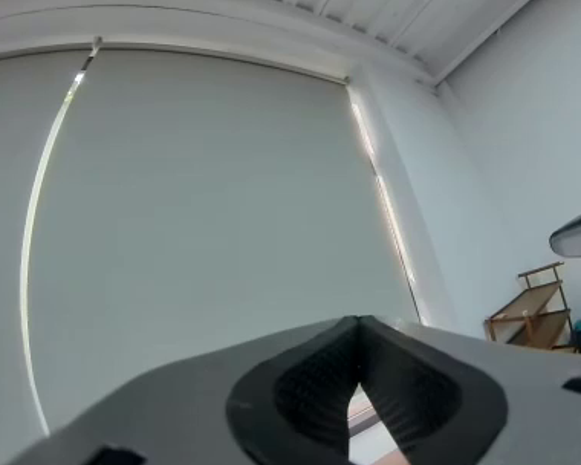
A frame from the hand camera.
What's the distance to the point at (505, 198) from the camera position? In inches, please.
The depth is 50.6 in.
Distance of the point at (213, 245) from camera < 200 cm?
yep
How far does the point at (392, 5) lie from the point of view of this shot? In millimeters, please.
About 1240 mm from the camera.
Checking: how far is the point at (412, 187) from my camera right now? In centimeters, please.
110.5 cm or so.
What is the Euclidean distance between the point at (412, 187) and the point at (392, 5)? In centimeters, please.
166.2 cm or so.
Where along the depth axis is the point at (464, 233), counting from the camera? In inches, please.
That's 45.7 in.
